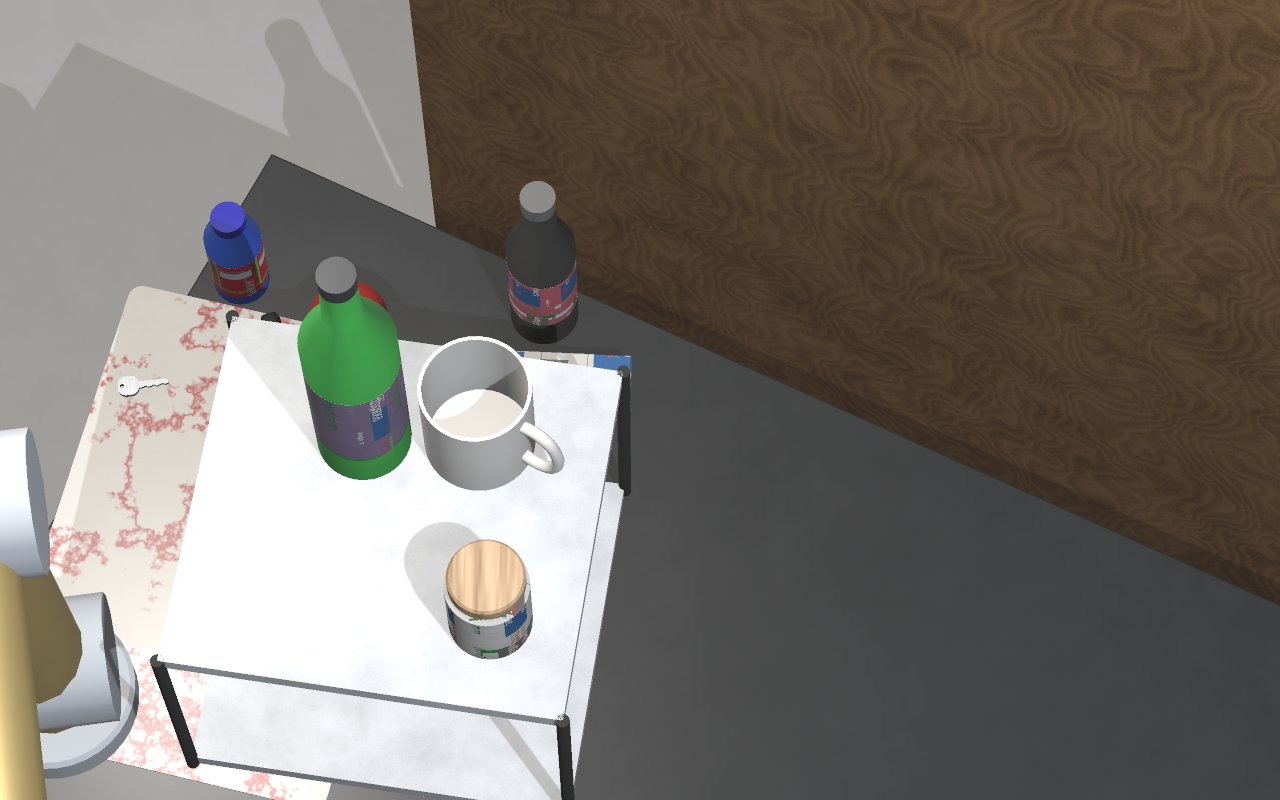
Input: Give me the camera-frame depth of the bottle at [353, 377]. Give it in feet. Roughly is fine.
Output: 9 ft
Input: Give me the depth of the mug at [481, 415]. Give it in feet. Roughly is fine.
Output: 10 ft
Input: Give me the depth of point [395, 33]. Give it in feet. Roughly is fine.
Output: 14 ft
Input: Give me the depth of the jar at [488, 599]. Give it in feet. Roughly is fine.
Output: 9 ft
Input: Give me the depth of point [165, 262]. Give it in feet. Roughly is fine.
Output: 14 ft
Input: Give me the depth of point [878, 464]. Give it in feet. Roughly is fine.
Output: 11 ft
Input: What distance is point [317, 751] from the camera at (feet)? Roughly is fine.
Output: 10 ft
